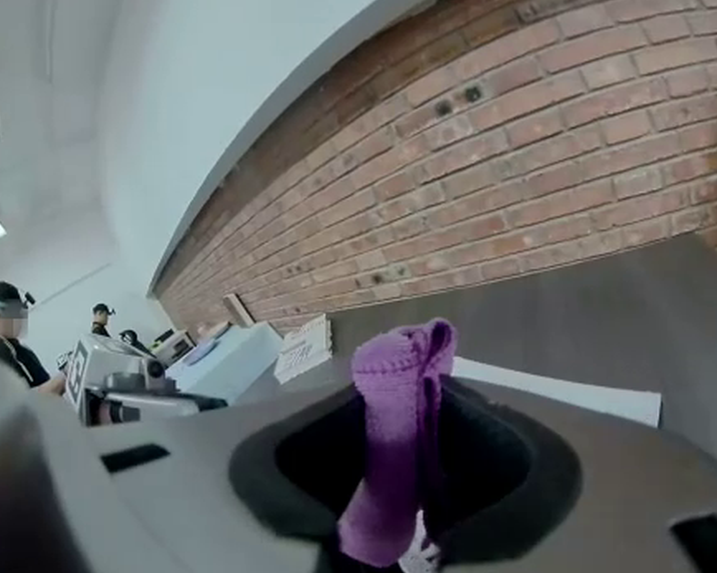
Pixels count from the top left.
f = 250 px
- nearer to lens (the cloth near (394, 448) / the spot at pixel (470, 121)): The cloth near (394, 448)
- the spot at pixel (428, 263) camera depth: 67 cm
- the spot at pixel (223, 375) vs the spot at pixel (387, 380) closest: The spot at pixel (387, 380)
